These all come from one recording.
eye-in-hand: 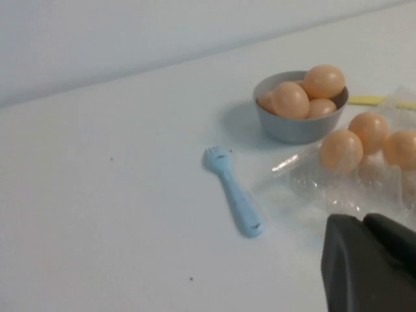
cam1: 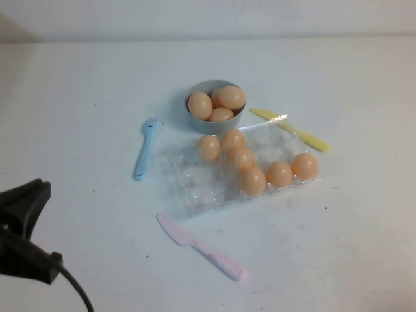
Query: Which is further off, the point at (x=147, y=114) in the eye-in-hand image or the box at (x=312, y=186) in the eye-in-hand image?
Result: point at (x=147, y=114) in the eye-in-hand image
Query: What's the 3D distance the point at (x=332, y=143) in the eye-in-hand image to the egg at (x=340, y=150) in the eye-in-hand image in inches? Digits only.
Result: 0.5
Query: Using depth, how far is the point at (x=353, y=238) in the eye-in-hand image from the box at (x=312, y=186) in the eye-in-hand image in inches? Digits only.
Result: 14.0
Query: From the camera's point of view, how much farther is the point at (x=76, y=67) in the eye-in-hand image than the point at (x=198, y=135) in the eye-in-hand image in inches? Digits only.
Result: 5.3
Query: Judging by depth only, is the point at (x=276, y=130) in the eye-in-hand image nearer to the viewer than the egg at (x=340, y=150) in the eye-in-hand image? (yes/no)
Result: no
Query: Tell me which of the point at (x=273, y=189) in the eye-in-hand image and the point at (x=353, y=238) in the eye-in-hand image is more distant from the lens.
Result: point at (x=273, y=189) in the eye-in-hand image
